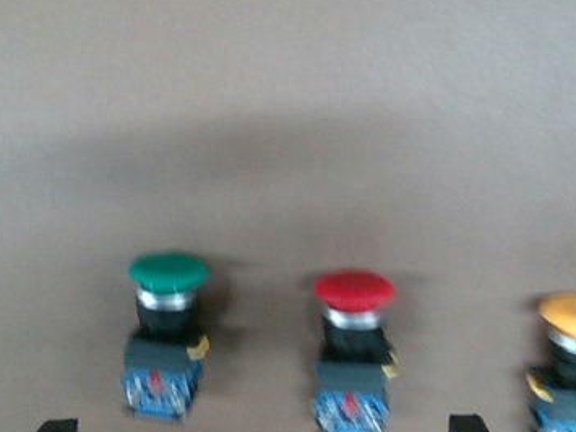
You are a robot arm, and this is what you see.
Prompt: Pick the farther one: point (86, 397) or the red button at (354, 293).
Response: point (86, 397)

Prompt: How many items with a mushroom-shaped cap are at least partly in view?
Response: Three

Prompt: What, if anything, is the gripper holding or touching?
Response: The gripper does not appear to be holding or touching anything.

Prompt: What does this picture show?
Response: A slightly blurry view of three mushroom-head push buttons, with green, red and yellow-orange caps, lying in a row on a plain greyish-beige surface, with two small dark shapes at the bottom edge.

